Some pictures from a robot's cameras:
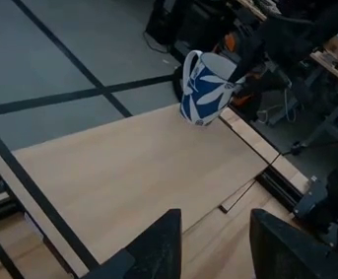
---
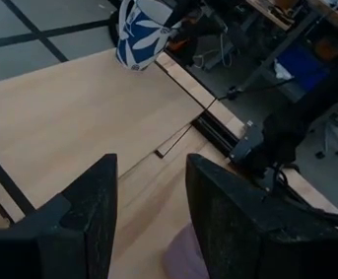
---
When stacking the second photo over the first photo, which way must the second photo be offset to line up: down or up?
down
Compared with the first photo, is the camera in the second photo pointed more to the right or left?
right
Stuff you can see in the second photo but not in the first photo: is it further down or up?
down
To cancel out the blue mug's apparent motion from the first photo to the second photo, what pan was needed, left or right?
left
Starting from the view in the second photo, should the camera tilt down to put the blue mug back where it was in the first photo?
no
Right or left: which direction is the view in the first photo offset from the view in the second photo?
left
